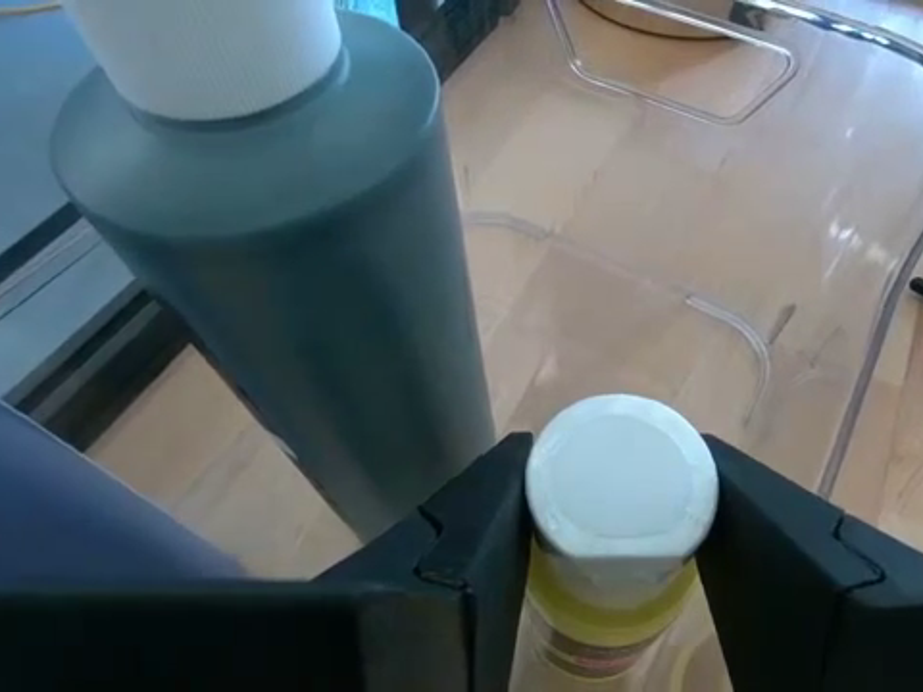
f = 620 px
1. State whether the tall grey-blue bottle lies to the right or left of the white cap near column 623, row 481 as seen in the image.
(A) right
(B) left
B
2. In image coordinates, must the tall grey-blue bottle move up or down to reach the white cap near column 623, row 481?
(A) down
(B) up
A
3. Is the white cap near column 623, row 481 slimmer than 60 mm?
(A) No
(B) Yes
B
